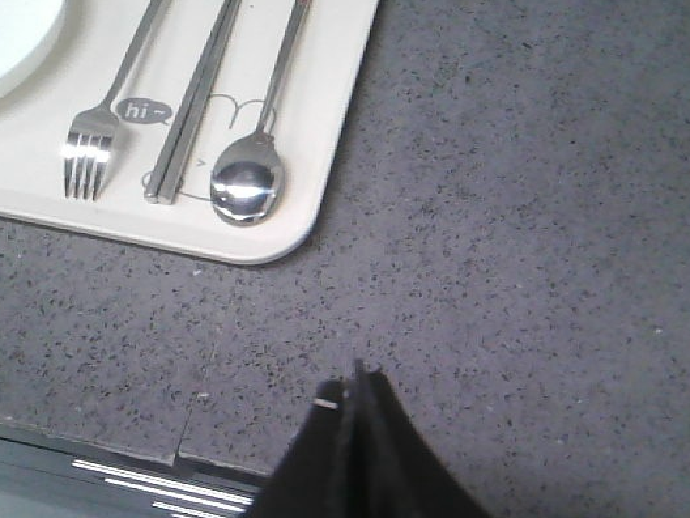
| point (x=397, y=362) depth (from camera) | 29 cm |
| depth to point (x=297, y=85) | 37 cm |
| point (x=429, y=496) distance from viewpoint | 8 cm |
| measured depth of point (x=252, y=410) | 28 cm |
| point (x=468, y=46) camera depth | 39 cm |
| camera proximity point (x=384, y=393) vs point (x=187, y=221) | Point (x=384, y=393) |
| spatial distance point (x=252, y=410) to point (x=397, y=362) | 7 cm |
